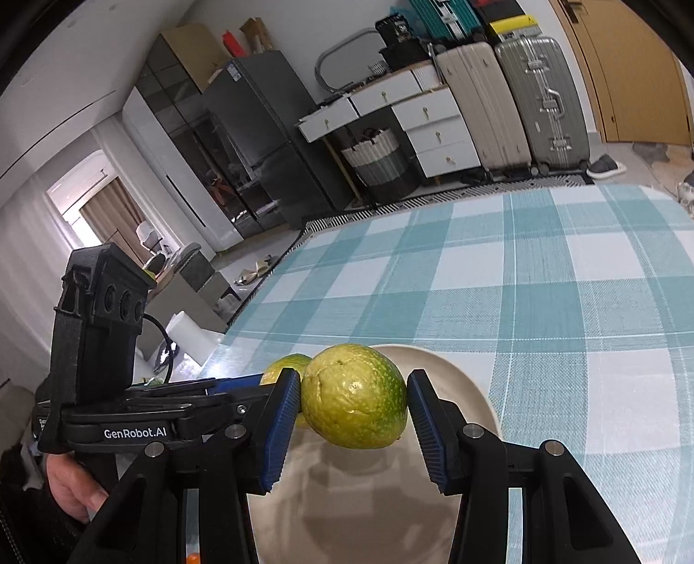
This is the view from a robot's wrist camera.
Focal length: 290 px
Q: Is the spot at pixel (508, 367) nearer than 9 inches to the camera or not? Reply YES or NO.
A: YES.
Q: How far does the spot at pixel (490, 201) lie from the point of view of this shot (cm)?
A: 36.9 centimetres.
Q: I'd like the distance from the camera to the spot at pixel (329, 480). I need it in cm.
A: 17.6 centimetres.
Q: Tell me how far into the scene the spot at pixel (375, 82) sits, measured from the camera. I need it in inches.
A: 56.8 inches.
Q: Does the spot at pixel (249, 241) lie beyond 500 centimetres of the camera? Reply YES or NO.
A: NO.
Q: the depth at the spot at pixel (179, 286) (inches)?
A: 46.6 inches.
